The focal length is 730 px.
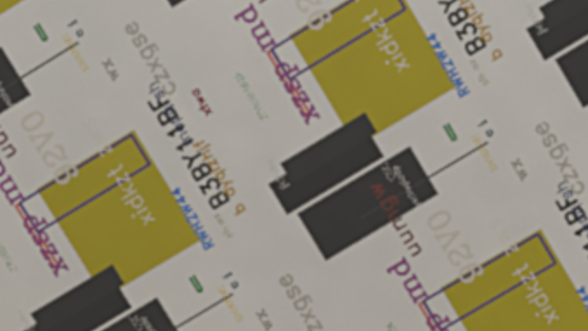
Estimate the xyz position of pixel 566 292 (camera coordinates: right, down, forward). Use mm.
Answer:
(57, 26, 161)

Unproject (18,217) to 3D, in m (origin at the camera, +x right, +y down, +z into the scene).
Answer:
(-0.058, 0.011, 0.149)

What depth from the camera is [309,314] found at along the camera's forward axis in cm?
15.7

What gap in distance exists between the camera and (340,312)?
6.18 inches

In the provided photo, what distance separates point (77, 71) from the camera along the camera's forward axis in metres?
0.147

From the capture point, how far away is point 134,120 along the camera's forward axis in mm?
149

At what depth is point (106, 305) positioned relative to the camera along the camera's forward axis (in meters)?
0.153

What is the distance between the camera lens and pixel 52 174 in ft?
0.489

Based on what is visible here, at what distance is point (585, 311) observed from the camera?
162 millimetres

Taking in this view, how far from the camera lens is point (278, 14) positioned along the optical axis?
0.150m

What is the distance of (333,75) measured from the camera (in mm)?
152
